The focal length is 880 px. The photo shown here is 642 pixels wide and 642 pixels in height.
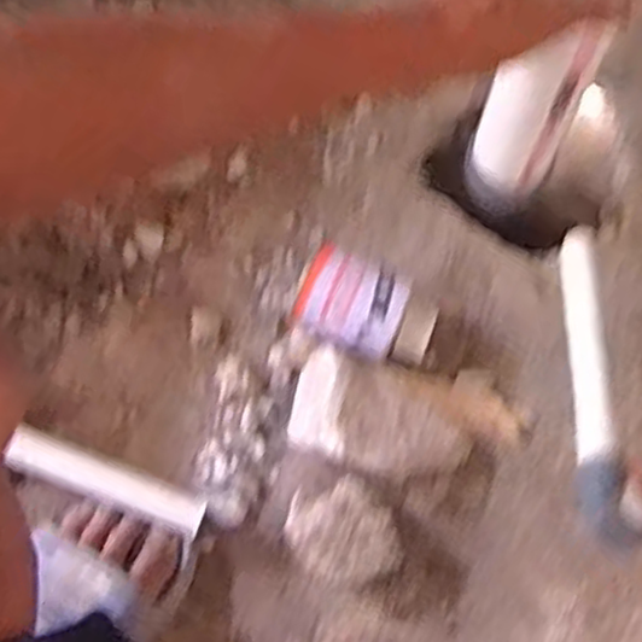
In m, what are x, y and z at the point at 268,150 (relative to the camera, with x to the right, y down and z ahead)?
(-0.042, -0.138, 0.746)

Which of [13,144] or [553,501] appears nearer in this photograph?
[13,144]

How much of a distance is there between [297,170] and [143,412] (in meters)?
0.235

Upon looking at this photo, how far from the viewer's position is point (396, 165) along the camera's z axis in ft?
2.457

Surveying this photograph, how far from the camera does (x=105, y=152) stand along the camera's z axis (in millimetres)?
352

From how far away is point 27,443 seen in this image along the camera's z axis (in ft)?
2.116

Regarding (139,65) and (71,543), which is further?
(71,543)

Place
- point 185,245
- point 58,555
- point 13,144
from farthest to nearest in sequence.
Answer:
point 185,245 → point 58,555 → point 13,144

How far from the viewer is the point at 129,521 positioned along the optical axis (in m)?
0.649

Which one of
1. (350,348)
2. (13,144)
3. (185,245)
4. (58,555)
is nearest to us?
(13,144)

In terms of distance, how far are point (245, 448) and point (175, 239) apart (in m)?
0.182

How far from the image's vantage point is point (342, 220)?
2.443ft

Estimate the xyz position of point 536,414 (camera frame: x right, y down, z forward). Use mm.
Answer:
(174, 75, 699)

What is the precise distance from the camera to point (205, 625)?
0.650 meters

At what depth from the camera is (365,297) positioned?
657 millimetres

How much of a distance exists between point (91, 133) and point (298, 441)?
14.19 inches

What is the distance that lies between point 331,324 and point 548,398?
0.191 meters

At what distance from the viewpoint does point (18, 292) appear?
0.717m

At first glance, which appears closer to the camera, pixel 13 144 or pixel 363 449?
pixel 13 144

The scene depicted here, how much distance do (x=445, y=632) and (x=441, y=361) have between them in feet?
0.700

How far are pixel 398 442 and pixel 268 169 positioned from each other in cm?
25.6

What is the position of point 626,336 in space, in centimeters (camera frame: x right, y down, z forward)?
(25.1, 1.2, 71.1)

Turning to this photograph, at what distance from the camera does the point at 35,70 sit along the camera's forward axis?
12.45 inches
